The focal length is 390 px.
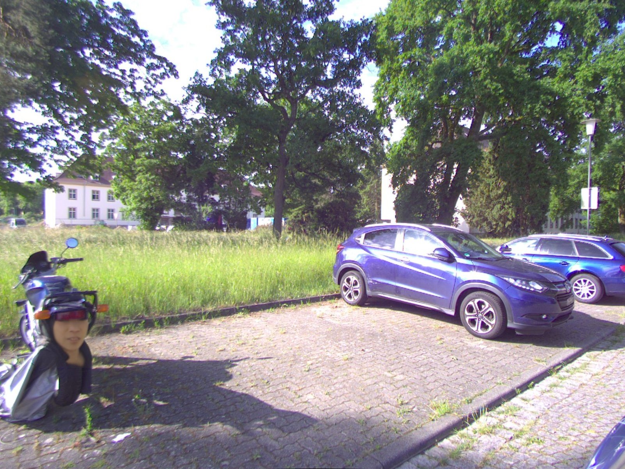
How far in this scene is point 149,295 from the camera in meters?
6.34

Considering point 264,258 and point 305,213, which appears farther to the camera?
point 305,213

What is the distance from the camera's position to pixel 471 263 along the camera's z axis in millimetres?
5736

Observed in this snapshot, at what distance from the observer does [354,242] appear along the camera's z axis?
766 cm

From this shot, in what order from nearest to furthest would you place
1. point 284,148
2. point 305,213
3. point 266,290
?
point 266,290 < point 284,148 < point 305,213

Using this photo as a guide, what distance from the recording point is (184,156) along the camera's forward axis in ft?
174

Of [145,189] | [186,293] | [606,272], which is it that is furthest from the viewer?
[145,189]

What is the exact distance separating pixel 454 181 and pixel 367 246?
754 inches

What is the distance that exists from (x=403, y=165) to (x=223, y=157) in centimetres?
1754

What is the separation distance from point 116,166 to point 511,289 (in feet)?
161

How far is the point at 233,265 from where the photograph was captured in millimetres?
8201

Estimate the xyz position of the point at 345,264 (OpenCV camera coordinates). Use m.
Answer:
(0.66, 0.57, 7.64)

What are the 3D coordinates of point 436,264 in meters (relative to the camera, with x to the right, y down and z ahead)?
(1.96, 0.46, 6.12)

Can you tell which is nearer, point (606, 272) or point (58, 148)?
point (606, 272)

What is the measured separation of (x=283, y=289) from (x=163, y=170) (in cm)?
4284

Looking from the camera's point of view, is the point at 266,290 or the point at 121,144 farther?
the point at 121,144

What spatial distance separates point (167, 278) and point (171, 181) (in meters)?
43.7

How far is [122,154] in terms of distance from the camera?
154ft

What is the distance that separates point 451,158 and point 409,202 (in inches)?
200

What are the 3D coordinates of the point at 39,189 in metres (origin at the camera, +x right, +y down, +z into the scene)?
(-17.50, -2.79, 25.22)

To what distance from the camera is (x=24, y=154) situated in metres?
21.2

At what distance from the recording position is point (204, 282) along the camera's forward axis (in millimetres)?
7354

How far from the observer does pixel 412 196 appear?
28431 mm
